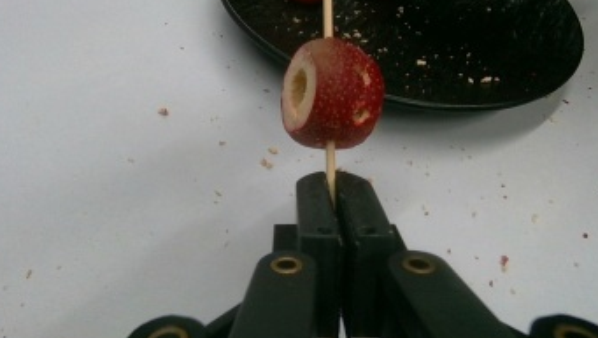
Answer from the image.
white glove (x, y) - Not in the image.
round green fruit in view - False.
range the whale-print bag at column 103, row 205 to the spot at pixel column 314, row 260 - Not in this picture.
